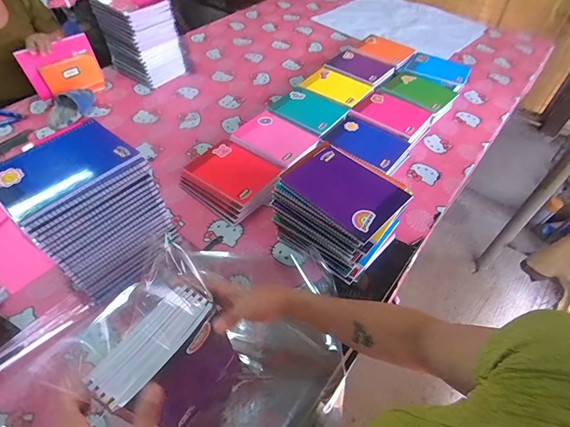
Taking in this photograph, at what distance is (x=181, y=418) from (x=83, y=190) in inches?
15.28

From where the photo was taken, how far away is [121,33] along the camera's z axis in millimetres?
1070

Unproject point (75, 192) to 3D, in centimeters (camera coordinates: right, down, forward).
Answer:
(-32.4, -3.2, 53.7)

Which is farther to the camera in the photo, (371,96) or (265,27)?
(265,27)

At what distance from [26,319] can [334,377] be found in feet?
1.907

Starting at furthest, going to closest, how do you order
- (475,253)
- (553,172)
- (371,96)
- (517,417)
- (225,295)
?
(475,253) > (553,172) > (371,96) > (225,295) > (517,417)

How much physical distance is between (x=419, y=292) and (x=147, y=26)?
1661 mm

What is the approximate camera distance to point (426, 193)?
87.3 centimetres

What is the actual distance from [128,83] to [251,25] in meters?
0.632

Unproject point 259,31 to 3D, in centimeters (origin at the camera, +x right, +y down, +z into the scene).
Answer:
(-10.4, -77.8, 144.9)

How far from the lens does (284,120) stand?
98.1 centimetres

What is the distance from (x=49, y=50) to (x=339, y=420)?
161.1cm

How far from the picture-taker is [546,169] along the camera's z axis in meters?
2.141

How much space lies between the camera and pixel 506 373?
0.815 ft

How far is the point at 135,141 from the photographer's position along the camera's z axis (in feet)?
3.270

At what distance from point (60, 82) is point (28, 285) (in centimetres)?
70.9

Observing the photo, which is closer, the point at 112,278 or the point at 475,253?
the point at 112,278

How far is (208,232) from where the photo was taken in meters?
0.780

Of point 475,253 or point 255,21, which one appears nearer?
point 255,21

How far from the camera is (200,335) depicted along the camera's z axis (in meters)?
0.450

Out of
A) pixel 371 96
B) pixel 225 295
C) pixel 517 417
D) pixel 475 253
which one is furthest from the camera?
pixel 475 253

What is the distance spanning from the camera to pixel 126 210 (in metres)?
0.621

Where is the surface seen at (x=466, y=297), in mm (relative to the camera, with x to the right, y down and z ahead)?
(969, 445, 1762)
